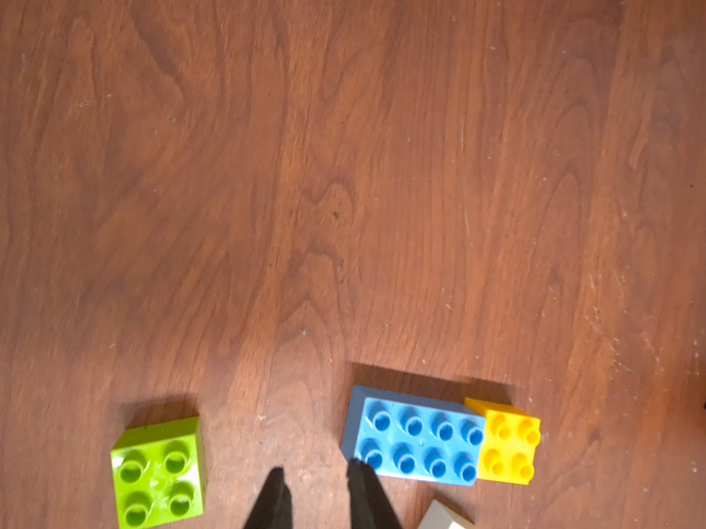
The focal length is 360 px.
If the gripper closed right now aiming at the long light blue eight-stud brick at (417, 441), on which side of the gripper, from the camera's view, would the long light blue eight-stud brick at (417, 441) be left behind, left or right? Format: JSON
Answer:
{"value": "right"}
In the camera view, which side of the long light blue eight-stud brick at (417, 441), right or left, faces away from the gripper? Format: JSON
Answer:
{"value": "right"}
